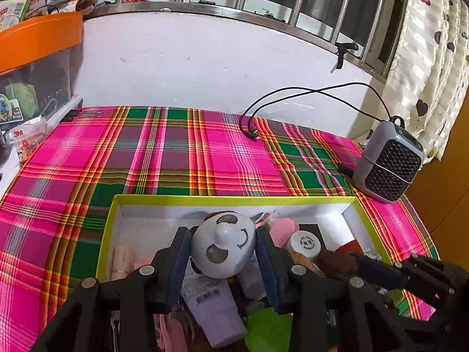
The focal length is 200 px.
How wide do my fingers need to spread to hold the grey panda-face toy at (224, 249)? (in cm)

3.7 centimeters

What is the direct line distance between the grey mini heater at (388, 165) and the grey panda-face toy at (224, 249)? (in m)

0.301 meters

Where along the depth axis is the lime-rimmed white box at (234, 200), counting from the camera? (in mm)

184 millimeters

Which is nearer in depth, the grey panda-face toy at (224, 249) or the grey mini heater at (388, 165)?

the grey panda-face toy

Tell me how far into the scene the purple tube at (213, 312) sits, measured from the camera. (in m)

0.093 meters

